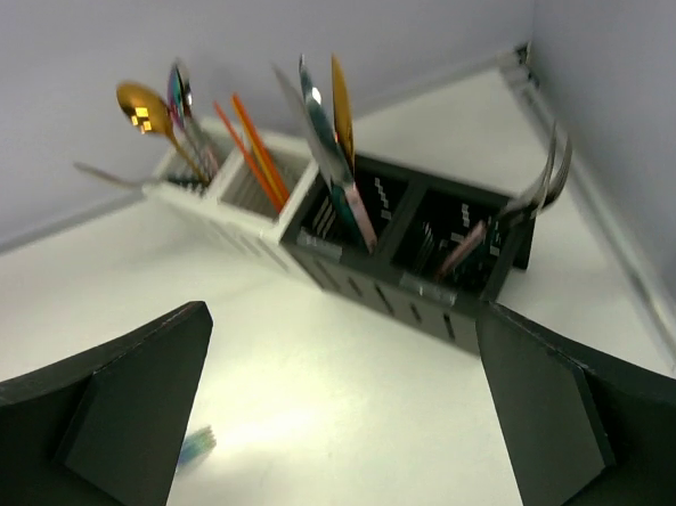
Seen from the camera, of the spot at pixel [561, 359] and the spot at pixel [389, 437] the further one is the spot at pixel [389, 437].
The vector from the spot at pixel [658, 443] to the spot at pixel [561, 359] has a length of 1.2 in.
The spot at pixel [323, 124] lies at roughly 15.2 in from the camera.
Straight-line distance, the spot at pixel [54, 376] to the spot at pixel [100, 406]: 0.4 in.
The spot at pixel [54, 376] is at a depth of 3.3 in.
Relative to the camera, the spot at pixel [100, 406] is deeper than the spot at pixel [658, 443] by 1.0 in.
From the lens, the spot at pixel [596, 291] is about 16.7 in away.
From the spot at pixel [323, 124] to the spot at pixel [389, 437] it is 11.5 in.
